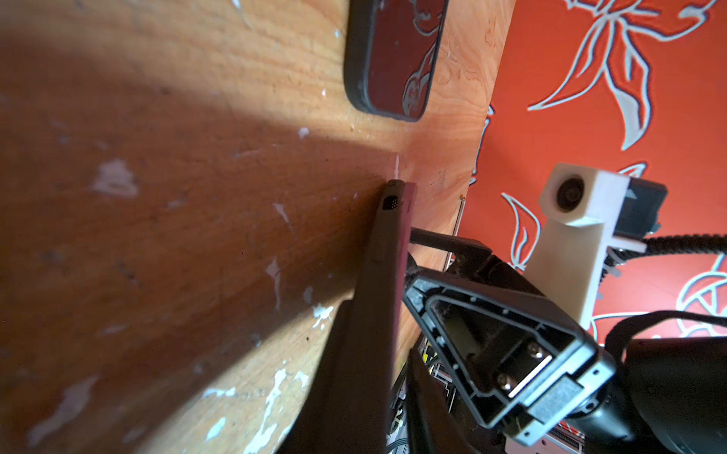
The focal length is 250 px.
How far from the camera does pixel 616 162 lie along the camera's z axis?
454 mm

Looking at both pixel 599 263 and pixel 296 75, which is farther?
pixel 599 263

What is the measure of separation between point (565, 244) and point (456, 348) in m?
0.10

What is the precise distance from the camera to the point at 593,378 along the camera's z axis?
0.12 m

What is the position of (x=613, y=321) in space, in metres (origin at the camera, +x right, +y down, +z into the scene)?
(0.490, 0.195, 0.511)

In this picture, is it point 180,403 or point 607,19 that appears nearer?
point 180,403

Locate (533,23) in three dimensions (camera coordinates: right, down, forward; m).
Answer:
(0.298, -0.331, 0.463)

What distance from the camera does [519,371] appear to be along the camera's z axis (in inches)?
5.02

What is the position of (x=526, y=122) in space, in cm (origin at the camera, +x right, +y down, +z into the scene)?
(31.1, -17.8, 50.6)

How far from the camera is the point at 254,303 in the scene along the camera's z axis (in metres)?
0.09

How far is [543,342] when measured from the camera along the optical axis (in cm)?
12.1

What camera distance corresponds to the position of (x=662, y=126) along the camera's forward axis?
1.363 feet

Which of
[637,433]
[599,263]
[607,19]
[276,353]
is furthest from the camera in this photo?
[607,19]

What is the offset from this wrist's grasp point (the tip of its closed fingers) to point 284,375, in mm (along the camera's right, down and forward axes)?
(-38, 16, 22)

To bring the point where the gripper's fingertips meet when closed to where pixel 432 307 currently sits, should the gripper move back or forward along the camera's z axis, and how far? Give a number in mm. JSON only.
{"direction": "forward", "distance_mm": 34}

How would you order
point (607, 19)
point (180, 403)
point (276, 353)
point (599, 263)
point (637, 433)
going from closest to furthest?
point (180, 403) → point (276, 353) → point (599, 263) → point (637, 433) → point (607, 19)

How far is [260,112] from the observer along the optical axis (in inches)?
2.79

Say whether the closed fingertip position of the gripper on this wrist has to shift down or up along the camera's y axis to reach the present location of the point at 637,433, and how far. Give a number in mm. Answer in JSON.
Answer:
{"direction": "down", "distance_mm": 81}

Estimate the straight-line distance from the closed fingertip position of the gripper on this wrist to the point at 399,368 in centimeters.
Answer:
31.0

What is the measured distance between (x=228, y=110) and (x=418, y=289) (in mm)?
102

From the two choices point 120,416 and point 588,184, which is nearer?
point 120,416

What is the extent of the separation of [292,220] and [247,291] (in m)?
0.03

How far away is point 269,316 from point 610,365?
6.40 inches

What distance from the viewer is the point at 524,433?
0.442 feet

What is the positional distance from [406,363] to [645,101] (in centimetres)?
55.6

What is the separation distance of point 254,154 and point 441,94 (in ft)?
0.58

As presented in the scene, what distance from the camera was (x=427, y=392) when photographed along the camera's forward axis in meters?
0.07
